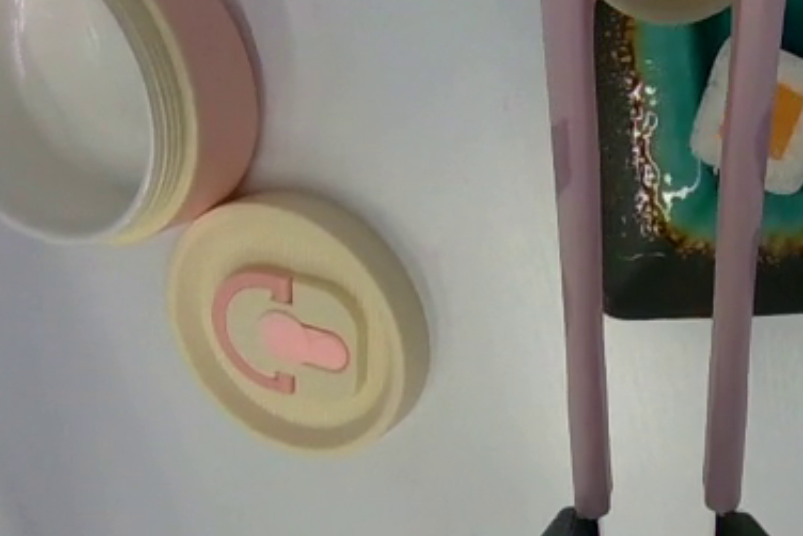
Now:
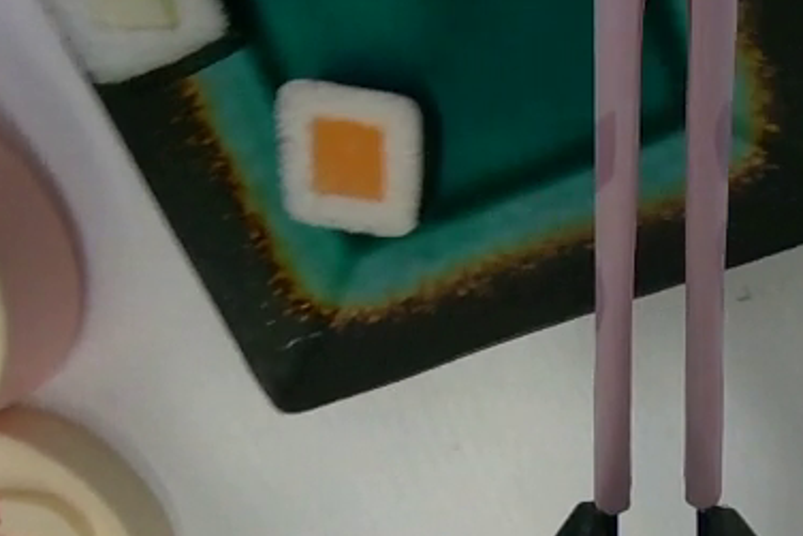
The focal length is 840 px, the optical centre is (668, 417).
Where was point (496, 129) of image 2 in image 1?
out of view
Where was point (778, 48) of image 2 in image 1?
out of view
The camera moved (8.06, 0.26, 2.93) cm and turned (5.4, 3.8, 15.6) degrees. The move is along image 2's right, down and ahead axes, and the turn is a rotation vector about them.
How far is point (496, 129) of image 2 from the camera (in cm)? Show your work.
Match in image 1: out of view, so can't triangulate
Depth: about 25.1 cm
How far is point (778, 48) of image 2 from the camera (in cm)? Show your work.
Match in image 1: out of view, so can't triangulate
Depth: about 22.8 cm
